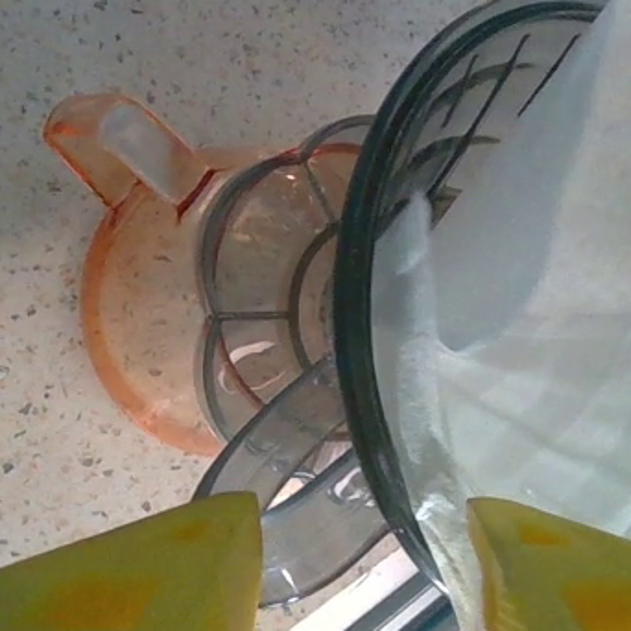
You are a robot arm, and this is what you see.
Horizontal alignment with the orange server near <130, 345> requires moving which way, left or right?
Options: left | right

left

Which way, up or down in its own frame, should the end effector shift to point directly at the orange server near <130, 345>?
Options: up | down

down

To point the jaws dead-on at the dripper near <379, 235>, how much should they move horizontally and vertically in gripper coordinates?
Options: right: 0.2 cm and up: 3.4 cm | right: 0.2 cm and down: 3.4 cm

right: 0.2 cm and up: 3.4 cm

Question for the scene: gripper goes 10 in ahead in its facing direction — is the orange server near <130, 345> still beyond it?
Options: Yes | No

No

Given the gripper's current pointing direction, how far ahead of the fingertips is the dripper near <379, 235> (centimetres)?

1.9 cm

